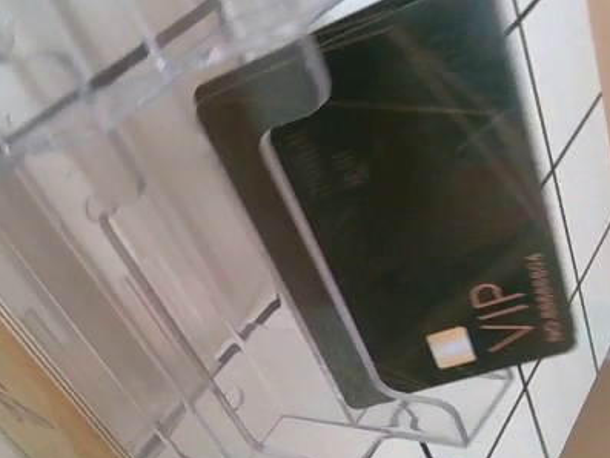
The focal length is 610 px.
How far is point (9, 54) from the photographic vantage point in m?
0.151

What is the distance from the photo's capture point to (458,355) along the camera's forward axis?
13.7cm

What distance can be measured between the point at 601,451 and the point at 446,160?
1.651 feet

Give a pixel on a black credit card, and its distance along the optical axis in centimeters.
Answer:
[415, 177], 11.4 centimeters

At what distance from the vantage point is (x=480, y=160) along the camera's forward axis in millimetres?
115

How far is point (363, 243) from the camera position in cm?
12.0

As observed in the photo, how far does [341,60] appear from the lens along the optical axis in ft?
0.339

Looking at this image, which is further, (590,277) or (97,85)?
(590,277)

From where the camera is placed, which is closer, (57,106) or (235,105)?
(235,105)

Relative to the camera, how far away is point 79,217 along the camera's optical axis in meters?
0.165

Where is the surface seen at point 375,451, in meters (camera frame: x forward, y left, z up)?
(0.278, -0.033, -0.103)

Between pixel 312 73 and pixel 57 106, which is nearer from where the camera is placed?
pixel 312 73

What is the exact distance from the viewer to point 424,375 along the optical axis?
0.139 m

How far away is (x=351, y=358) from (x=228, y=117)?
6.1 centimetres

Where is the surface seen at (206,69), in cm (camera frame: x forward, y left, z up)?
(10.7, 1.7, 2.8)

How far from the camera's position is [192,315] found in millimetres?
196

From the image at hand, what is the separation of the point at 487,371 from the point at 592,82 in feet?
1.204

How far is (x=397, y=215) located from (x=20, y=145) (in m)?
0.099
